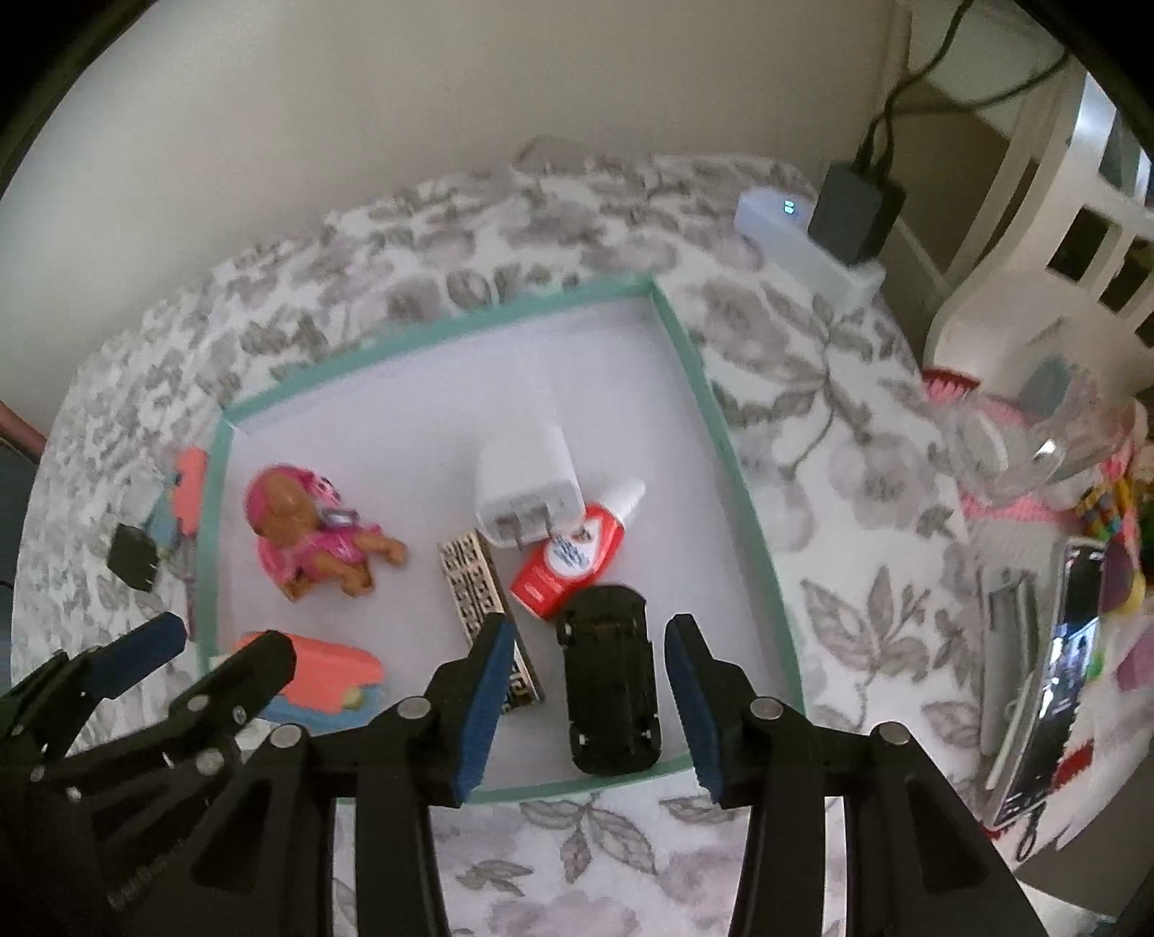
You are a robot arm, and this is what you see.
Reading the image from its right edge, does the black toy car come later than the black adapter?
Answer:
yes
If this photo were flipped left-to-right, would the black toy car appear to the right or left of the black adapter?
Answer:
right
Suppose the lens faces south horizontally: is the white power strip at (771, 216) more to the west or east of the image centre?
Answer:
west
Using a depth slice that isolates whichever of the black toy car and the white power strip is nearer, would the slice contain the white power strip?
Answer:
no
